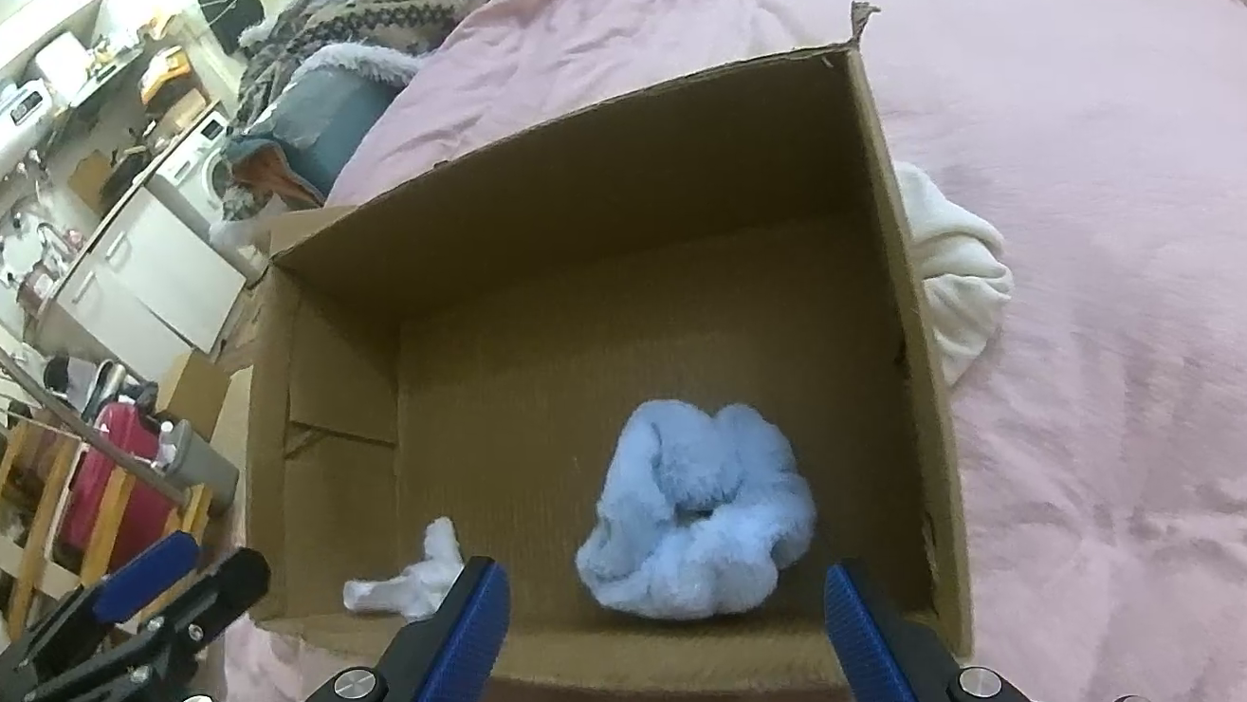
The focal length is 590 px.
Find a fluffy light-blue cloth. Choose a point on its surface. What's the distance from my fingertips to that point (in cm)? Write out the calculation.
Where the fingertips would meet: at (675, 580), depth: about 12.9 cm
Fluffy light-blue cloth: at (695, 512), depth: about 20.4 cm
Ahead = object depth - fingertip depth = 20.4 - 12.9 = 7.5 cm
Right of the fingertips: about 0.8 cm
Down from the fingertips: about -0.4 cm
Total distance = sqrt(ahead^2 + right^2 + down^2) = sqrt(7.5^2 + 0.8^2 + (-0.4)^2) = 7.6 cm
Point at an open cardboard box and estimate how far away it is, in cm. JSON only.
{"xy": [581, 180], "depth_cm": 21.8}
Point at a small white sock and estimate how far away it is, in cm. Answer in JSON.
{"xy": [411, 579], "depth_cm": 25.4}
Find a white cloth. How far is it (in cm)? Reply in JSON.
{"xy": [956, 275], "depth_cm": 23.1}
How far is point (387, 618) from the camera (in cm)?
23.3
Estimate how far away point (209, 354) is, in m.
2.019
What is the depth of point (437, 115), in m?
0.552
